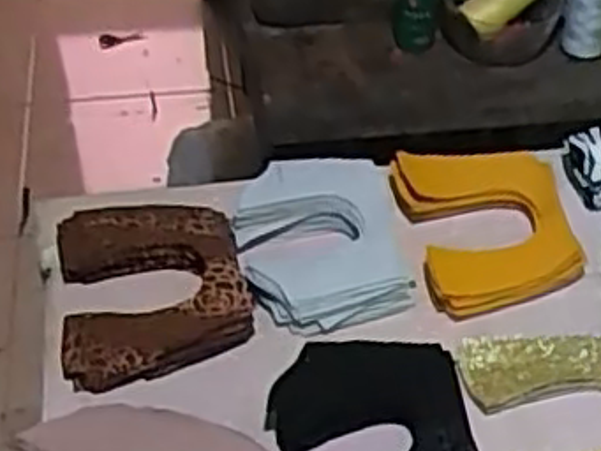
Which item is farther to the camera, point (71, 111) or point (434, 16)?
point (71, 111)

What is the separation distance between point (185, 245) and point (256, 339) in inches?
3.94

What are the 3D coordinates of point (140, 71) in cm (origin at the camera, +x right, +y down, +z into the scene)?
(-36.0, -34.9, 248.8)

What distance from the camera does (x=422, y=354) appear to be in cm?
76.3

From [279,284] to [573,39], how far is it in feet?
1.560

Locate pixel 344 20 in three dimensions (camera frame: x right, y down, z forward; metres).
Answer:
(0.047, -0.221, 1.164)

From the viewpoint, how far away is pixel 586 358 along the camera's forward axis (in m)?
0.780

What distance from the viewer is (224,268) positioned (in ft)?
2.724

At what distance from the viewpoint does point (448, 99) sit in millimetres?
1077

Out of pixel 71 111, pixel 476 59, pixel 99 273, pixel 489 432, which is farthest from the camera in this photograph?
pixel 71 111

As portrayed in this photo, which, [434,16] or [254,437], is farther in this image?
[434,16]

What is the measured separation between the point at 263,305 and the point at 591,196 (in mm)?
302

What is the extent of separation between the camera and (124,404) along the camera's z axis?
771mm

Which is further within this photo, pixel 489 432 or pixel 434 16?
pixel 434 16

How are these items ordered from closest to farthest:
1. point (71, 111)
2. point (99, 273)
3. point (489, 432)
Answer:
point (489, 432)
point (99, 273)
point (71, 111)

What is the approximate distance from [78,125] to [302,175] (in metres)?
1.675

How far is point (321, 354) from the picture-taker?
0.769m

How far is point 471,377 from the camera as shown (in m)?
0.775

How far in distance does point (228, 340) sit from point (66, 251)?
0.537 feet

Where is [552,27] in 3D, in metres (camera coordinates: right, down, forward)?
(0.257, -0.202, 1.083)

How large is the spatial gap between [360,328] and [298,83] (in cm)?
38.7

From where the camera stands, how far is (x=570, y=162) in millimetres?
930

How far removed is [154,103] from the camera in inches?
95.96
